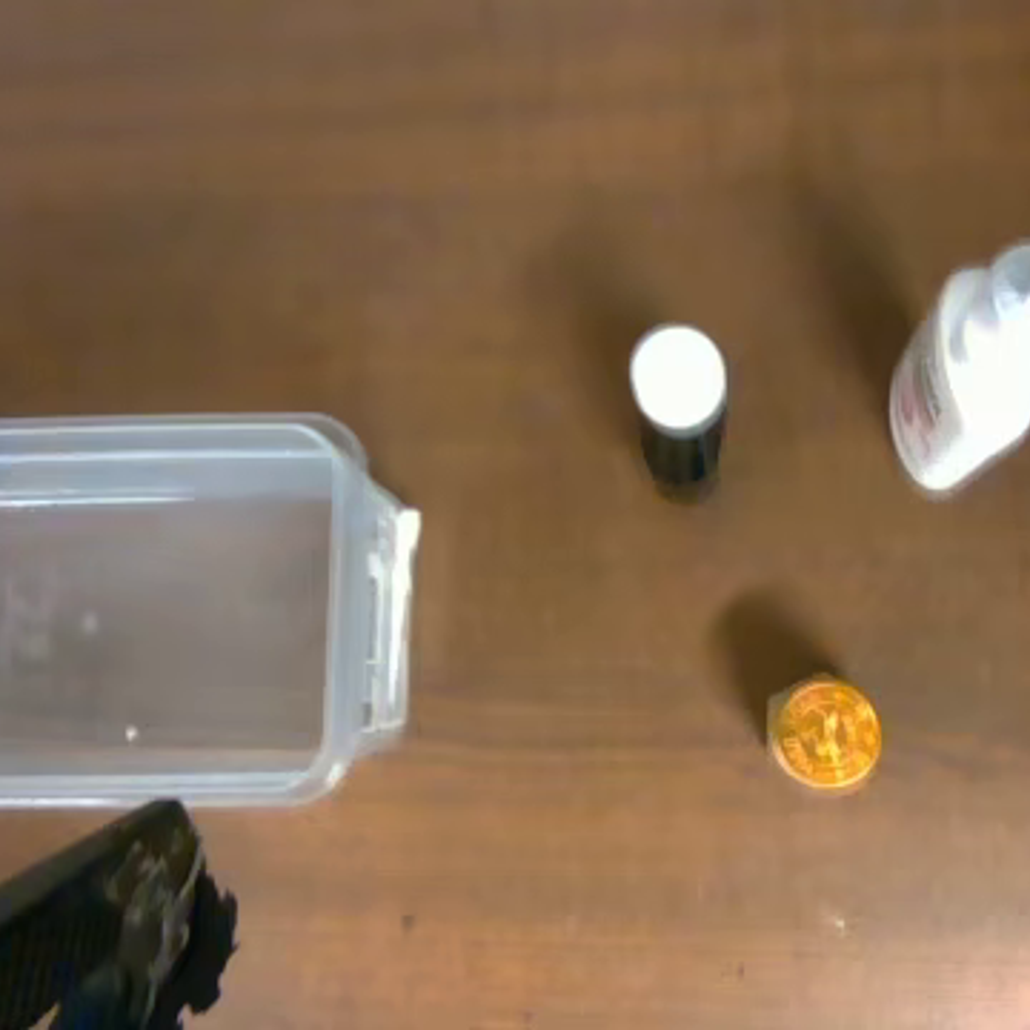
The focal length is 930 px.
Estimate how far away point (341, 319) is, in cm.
44.1
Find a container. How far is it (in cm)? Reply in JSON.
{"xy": [75, 605], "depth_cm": 42.3}
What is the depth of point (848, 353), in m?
0.422
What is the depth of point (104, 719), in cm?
41.3
